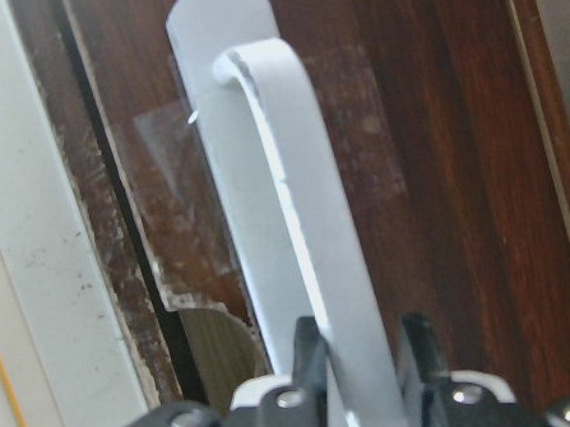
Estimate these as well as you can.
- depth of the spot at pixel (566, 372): 26.0cm
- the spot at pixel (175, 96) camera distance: 20.8cm
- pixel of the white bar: (287, 184)
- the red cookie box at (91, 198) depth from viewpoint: no red cookie box visible
